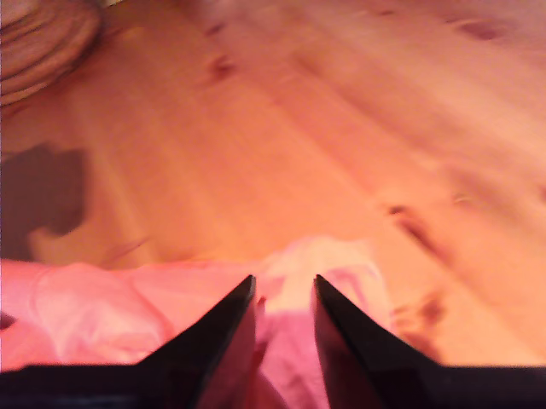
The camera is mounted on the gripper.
Query: How much extra depth does the woven mat at (43, 43) have over the cloth at (95, 316)?
Result: 15.9 cm.
Query: Nearer to camera: the point at (270, 48), or the point at (23, 248)?
Result: The point at (23, 248).
Query: Depth of the point at (419, 60) from the viewer?
Result: 33.8 cm.
